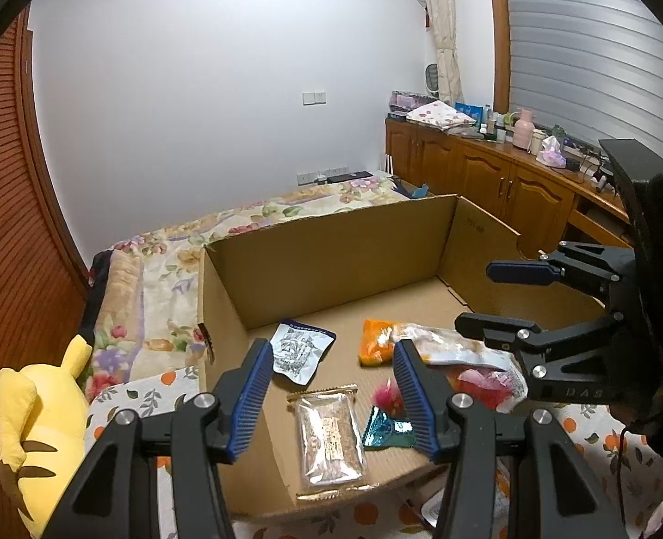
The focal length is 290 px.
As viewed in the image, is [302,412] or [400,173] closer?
[302,412]

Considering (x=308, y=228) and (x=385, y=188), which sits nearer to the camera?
(x=308, y=228)

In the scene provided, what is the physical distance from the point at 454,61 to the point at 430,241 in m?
1.95

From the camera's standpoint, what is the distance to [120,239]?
5.327 feet

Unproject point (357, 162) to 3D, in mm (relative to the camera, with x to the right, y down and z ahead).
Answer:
(206, -843, 2131)

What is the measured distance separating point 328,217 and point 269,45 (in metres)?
1.79

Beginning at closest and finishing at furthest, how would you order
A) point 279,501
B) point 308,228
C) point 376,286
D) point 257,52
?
point 279,501 < point 308,228 < point 376,286 < point 257,52

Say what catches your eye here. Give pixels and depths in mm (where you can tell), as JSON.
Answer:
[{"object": "teal wrapper", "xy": [390, 431], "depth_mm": 215}, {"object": "clear cracker pack", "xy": [330, 436]}, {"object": "open cardboard box", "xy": [328, 261], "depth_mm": 309}, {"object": "yellow plush toy", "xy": [41, 422]}, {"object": "orange packet", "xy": [376, 341], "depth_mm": 286}, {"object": "white-and-blue pouch", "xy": [300, 352], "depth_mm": 275}]

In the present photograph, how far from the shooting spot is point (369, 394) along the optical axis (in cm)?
25.1

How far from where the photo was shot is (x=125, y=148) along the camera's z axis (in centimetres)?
132.7

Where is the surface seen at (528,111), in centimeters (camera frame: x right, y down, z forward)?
(110.2, -89.1, 112.6)

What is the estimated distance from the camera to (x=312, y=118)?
5.855 feet

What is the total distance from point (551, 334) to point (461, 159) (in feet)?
5.38

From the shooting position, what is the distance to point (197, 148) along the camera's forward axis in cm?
157.1

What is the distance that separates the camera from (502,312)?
27.9cm

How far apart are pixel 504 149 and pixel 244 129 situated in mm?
1587

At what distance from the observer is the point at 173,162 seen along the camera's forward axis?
1.54 m

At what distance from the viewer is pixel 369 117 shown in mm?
1941
